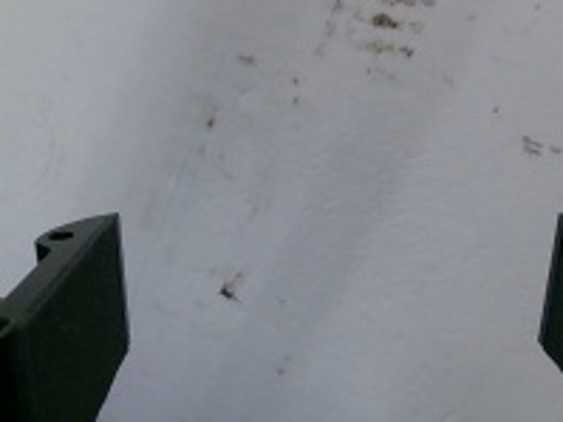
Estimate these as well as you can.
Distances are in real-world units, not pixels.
Determine the distance from pixel column 445, row 295 to pixel column 117, row 174. Roughly is fine.

16 cm

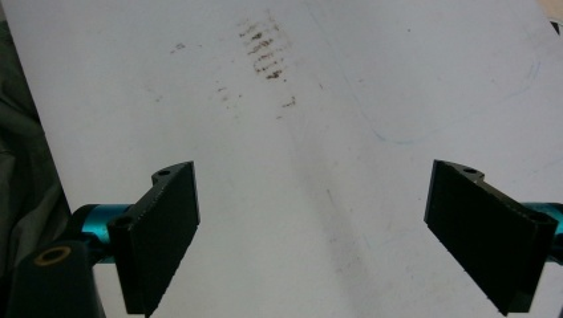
Determine the distance from pixel column 328, row 153 to the sheet at column 371, row 80. Roughly is fine.

8 cm

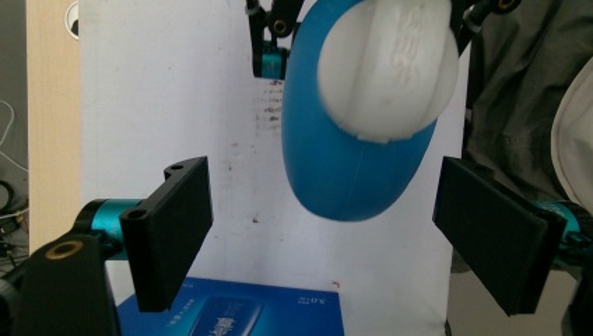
Determine the distance from pixel column 378, row 178 to pixel column 20, row 220. Roughly is fine.

155 cm

